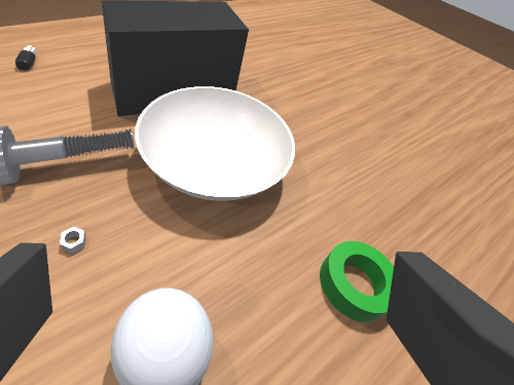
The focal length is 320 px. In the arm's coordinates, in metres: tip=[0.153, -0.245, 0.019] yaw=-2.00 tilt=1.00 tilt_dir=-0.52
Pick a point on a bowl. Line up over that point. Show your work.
Bowl: at (214, 143)
Where the gripper would land if lowered vertically: (189, 371)
Offset right in the image: about 0.010 m
Offset up in the image: about 0.210 m
Image right, in the arm's axes = (cos(yaw), sin(yaw)) = (cos(-2.00), sin(-2.00)) = (-0.416, -0.909)
Image up, in the arm's axes = (-sin(yaw), cos(yaw)) = (0.909, -0.416)
Move = offset right * image right + offset up * image up = 0.010 * (-0.416, -0.909) + 0.210 * (0.909, -0.416) = (0.187, -0.096) m
Target = tip + move = (0.153, -0.245) + (0.187, -0.096) = (0.340, -0.341) m
Length of the move = sqrt(0.187^2 + (-0.096)^2) = 0.210 m
Lined up before moving (within 0.02 m)? 0.210 >= 0.02, so no
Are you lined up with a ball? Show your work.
Ball: at (161, 344)
Where the gripper would land if lowered vertically: (189, 371)
Offset right in the image: about -0.016 m
Offset up in the image: about 0.008 m
Image right, in the arm's axes = (cos(yaw), sin(yaw)) = (cos(-2.00), sin(-2.00)) = (-0.416, -0.909)
Image up, in the arm's axes = (-sin(yaw), cos(yaw)) = (0.909, -0.416)
Move = offset right * image right + offset up * image up = -0.016 * (-0.416, -0.909) + 0.008 * (0.909, -0.416) = (0.014, 0.011) m
Target = tip + move = (0.153, -0.245) + (0.014, 0.011) = (0.167, -0.234) m
Length of the move = sqrt(0.014^2 + 0.011^2) = 0.018 m
Lined up (within 0.02 m)? 0.018 < 0.02, so yes
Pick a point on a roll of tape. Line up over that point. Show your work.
Roll of tape: at (345, 293)
Where the gripper would land if lowered vertically: (189, 371)
Offset right in the image: about 0.109 m
Offset up in the image: about 0.055 m
Image right, in the arm's axes = (cos(yaw), sin(yaw)) = (cos(-2.00), sin(-2.00)) = (-0.416, -0.909)
Image up, in the arm's axes = (-sin(yaw), cos(yaw)) = (0.909, -0.416)
Move = offset right * image right + offset up * image up = 0.109 * (-0.416, -0.909) + 0.055 * (0.909, -0.416) = (0.005, -0.122) m
Target = tip + move = (0.153, -0.245) + (0.005, -0.122) = (0.158, -0.367) m
Length of the move = sqrt(0.005^2 + (-0.122)^2) = 0.122 m
Lined up before moving (within 0.02 m)? 0.122 >= 0.02, so no
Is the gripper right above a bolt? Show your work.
Bolt: at (25, 152)
Where the gripper would land if lowered vertically: (189, 371)
Offset right in the image: about -0.146 m
Offset up in the image: about 0.146 m
Image right, in the arm's axes = (cos(yaw), sin(yaw)) = (cos(-2.00), sin(-2.00)) = (-0.416, -0.909)
Image up, in the arm's axes = (-sin(yaw), cos(yaw)) = (0.909, -0.416)
Move = offset right * image right + offset up * image up = -0.146 * (-0.416, -0.909) + 0.146 * (0.909, -0.416) = (0.193, 0.072) m
Target = tip + move = (0.153, -0.245) + (0.193, 0.072) = (0.346, -0.173) m
Length of the move = sqrt(0.193^2 + 0.072^2) = 0.206 m
Lined up (within 0.02 m)? 0.206 >= 0.02, so no
